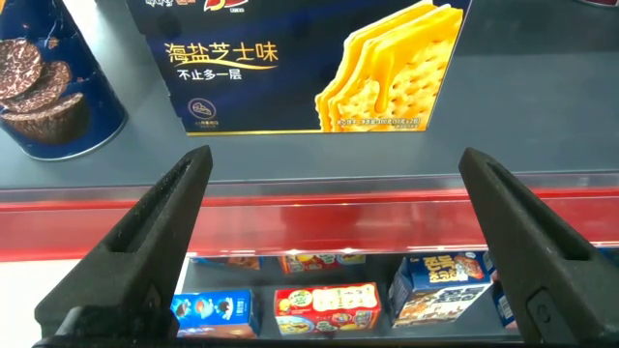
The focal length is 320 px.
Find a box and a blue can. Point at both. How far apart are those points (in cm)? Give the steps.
Box: pixel (319, 67), depth ≈ 16.8 cm
Blue can: pixel (48, 87), depth ≈ 16.7 cm
Gap in the image plane ≈ 14.5 cm
Depth gap = 16.8 - 16.7 = 0.1 cm
Distance = √(gap in the image plane² + depth gap²) = √(14.5² + 0.1²) = 14.5 cm
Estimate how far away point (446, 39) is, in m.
0.156
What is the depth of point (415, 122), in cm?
19.8
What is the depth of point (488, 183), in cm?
10.2
